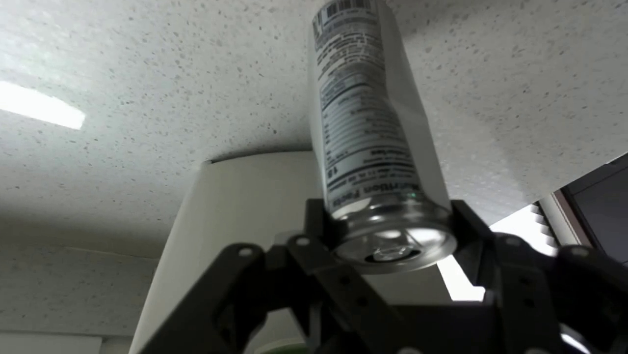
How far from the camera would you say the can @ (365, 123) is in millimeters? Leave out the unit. 153
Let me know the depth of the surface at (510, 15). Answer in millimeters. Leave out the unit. 243
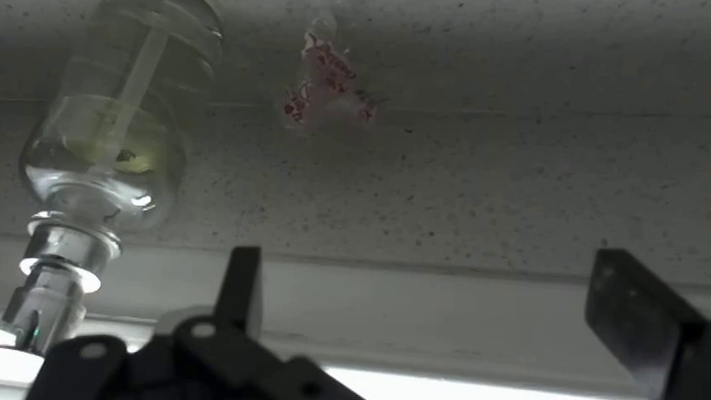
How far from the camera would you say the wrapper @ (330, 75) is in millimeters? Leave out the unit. 314
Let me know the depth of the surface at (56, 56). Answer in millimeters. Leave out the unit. 365
